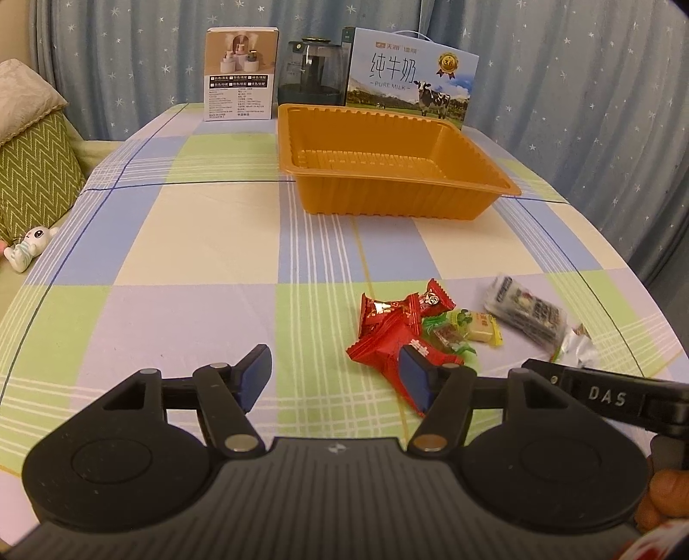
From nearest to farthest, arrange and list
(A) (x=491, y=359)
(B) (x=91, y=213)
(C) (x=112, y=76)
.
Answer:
(A) (x=491, y=359), (B) (x=91, y=213), (C) (x=112, y=76)

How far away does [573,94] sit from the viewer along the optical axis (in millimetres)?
642

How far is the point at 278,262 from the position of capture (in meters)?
0.277

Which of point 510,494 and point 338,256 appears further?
point 338,256

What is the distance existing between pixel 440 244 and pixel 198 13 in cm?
97.2

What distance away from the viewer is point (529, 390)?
7.9 centimetres

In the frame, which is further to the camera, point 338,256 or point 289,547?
point 338,256

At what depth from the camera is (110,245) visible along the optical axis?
0.262 m

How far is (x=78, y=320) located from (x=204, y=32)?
93.5cm

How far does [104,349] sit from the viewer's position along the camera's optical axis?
7.27 inches

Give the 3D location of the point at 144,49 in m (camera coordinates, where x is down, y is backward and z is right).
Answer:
(-0.766, -0.752, -0.657)

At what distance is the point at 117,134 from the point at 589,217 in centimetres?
183.3

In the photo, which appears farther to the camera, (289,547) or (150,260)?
(150,260)

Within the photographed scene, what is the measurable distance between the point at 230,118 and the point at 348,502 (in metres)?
0.638

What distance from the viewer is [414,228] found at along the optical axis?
0.343m

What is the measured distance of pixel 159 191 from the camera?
337mm

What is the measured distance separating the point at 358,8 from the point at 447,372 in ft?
3.146

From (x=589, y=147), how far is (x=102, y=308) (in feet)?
4.181

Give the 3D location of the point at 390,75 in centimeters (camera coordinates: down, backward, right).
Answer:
(-38.8, -54.0, 10.6)

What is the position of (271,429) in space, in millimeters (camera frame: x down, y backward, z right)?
(92, -170, -38)

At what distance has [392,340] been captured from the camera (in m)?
0.196

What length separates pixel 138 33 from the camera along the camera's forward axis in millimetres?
715

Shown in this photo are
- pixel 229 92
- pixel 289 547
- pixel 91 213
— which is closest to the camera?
pixel 289 547
